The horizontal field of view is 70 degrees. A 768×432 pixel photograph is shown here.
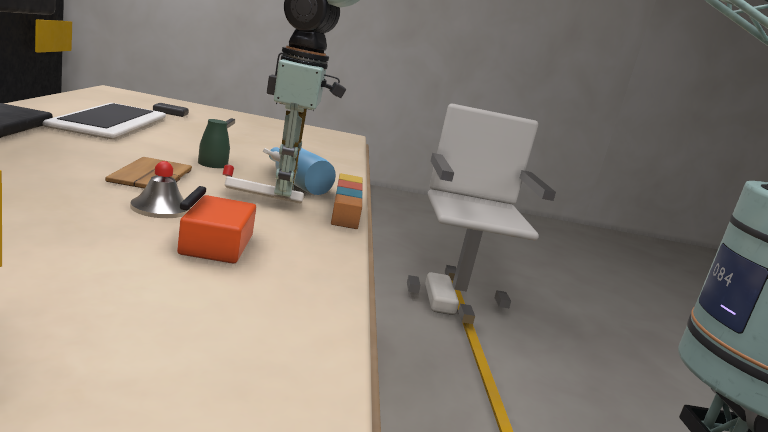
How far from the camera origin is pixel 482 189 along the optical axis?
2.679m

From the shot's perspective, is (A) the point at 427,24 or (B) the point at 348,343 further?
(A) the point at 427,24

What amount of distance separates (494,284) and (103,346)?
8.434 feet

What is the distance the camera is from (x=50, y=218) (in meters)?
0.857

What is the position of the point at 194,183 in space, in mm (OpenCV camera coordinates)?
(-398, -68, 1164)

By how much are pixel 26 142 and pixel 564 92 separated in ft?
12.716

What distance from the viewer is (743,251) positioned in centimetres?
91.6

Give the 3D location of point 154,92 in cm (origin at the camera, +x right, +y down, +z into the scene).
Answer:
(-173.9, -93.6, 419.9)

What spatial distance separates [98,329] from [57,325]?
0.042 meters

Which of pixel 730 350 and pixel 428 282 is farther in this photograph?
pixel 428 282

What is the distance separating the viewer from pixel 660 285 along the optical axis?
3532 millimetres

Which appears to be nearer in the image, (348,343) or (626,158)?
(348,343)

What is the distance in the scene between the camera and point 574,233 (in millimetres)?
4313

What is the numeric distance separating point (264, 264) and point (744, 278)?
775mm

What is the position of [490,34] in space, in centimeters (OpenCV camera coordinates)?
(79.8, -136.0, 415.3)

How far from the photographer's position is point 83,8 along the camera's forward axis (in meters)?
4.001

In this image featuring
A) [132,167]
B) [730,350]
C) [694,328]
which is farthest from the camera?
[132,167]

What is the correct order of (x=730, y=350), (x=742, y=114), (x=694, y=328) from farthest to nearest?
(x=742, y=114), (x=694, y=328), (x=730, y=350)

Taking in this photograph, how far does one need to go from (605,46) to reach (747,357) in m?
3.805

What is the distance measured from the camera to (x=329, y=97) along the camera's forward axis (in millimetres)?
4255

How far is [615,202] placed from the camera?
4.599 meters

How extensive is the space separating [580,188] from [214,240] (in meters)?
4.180

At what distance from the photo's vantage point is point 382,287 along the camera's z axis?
8.730 ft
